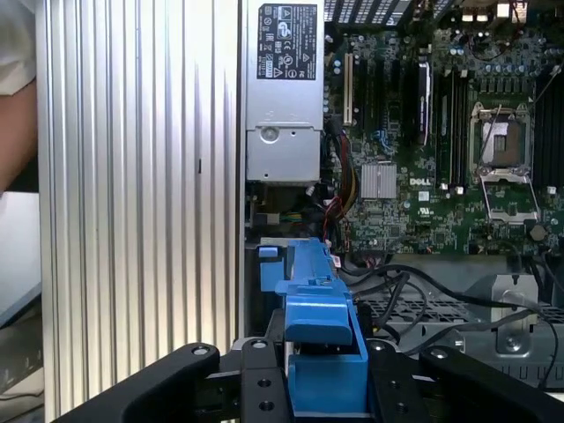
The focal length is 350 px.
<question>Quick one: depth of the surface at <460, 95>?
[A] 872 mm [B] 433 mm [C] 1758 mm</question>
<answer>B</answer>
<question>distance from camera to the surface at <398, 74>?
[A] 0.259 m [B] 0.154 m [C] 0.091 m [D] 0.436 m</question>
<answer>D</answer>
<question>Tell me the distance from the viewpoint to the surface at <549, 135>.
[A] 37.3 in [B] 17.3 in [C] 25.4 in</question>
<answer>B</answer>
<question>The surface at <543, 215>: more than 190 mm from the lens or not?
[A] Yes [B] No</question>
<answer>A</answer>
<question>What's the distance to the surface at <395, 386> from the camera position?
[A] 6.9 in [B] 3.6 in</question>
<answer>B</answer>
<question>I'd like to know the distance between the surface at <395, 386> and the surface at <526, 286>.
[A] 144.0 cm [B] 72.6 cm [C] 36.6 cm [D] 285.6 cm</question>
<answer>C</answer>
